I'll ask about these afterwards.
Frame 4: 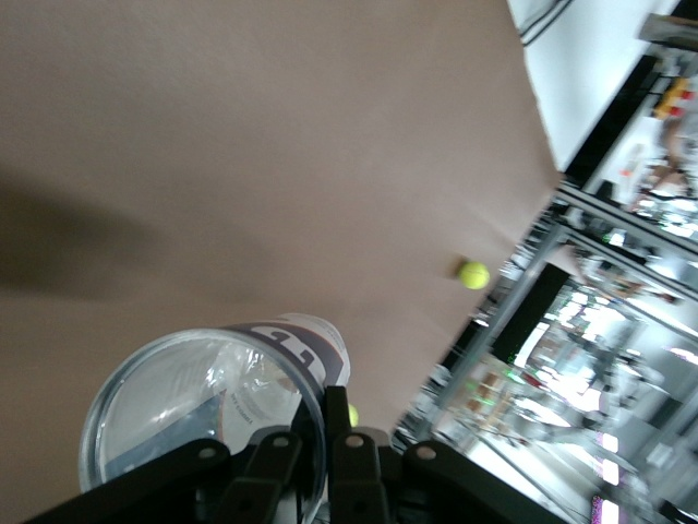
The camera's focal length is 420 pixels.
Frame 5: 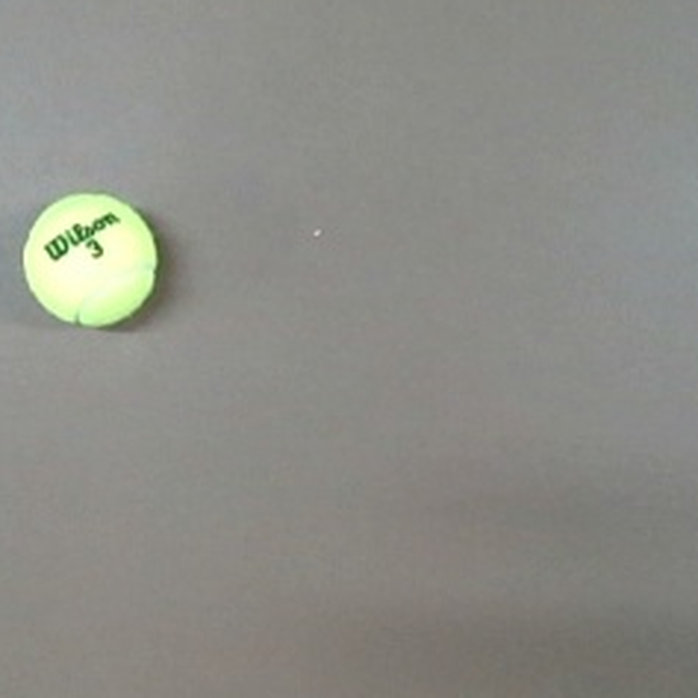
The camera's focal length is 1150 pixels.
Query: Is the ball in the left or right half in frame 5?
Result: left
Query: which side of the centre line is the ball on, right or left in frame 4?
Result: right
